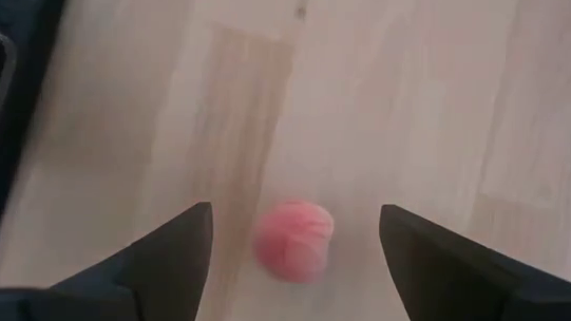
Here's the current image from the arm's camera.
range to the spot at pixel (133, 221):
135mm
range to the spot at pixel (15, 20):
124mm
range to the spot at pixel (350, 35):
151mm
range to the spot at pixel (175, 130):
139mm
